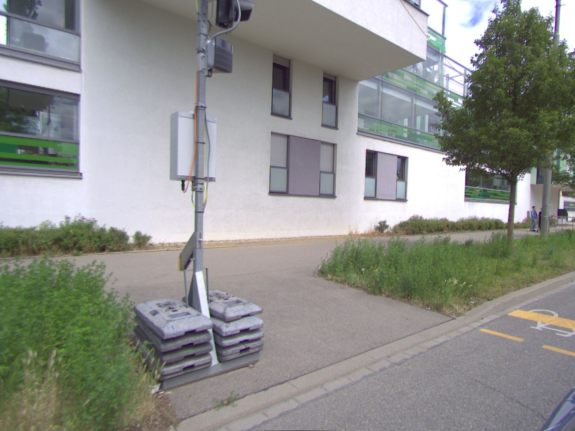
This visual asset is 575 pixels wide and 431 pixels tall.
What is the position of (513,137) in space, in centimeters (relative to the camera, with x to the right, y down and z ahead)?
(596, -198, 919)

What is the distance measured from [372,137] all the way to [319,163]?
370 cm

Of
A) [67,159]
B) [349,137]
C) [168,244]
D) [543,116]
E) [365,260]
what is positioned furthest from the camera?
[349,137]

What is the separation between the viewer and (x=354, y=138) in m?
16.1

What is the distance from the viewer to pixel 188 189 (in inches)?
453

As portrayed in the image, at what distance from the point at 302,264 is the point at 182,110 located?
565 cm

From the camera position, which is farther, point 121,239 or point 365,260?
point 121,239

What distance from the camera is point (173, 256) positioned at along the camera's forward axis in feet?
28.8

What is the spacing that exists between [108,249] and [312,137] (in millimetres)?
8747

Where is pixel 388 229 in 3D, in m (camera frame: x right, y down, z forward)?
(5.10, 0.67, 17.90)

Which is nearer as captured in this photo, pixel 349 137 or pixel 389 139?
pixel 349 137

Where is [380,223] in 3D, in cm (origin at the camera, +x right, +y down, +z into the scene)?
(440, 35, 1672)

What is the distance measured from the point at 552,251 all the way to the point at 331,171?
8389mm

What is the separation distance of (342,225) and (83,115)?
414 inches

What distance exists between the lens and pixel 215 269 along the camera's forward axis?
7504 millimetres

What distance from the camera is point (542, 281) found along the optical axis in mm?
7208

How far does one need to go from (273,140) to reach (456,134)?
21.1ft

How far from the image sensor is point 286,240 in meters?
13.0

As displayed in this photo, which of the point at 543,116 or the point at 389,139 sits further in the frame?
the point at 389,139

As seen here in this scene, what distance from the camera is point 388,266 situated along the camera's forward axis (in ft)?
23.0

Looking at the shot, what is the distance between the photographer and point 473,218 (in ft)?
71.6

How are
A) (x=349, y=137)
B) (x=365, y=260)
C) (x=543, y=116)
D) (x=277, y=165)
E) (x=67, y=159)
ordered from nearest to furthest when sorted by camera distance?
(x=365, y=260) → (x=543, y=116) → (x=67, y=159) → (x=277, y=165) → (x=349, y=137)

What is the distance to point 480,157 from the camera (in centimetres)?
1013
